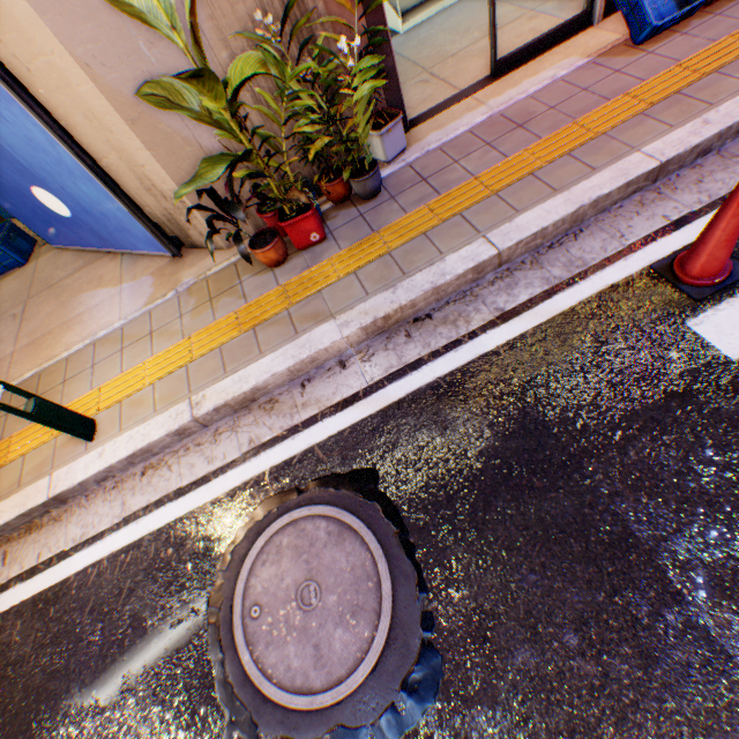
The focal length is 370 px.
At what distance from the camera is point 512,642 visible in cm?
185

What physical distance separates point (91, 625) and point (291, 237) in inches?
133

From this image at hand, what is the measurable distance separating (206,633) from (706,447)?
3130mm

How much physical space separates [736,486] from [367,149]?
3.67m

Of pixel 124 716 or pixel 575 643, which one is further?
pixel 124 716

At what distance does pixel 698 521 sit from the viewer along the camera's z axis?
1866 mm

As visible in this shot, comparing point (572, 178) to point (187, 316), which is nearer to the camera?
point (572, 178)

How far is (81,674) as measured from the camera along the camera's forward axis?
2438 mm

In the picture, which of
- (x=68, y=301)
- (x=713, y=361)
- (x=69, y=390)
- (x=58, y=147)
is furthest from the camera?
(x=68, y=301)

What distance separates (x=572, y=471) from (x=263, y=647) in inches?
82.2

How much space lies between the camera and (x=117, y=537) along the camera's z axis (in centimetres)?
289

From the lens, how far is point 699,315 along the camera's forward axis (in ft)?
7.76

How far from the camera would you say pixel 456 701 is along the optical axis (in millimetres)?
1809

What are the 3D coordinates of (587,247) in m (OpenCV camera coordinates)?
(1.69, -0.95, 2.87)

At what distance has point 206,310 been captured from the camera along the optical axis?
11.9 feet

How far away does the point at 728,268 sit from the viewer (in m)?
2.41

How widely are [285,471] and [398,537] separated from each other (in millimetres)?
961

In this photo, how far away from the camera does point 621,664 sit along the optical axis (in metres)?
1.70

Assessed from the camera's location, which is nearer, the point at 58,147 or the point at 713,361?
the point at 713,361

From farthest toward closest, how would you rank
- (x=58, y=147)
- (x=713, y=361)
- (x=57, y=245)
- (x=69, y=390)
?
(x=57, y=245) > (x=69, y=390) > (x=58, y=147) > (x=713, y=361)

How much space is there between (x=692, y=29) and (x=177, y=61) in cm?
463

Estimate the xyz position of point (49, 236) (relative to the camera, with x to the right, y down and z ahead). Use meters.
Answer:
(-4.33, -1.80, 4.99)

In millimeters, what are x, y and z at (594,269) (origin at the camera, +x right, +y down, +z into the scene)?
(1682, -748, 2768)
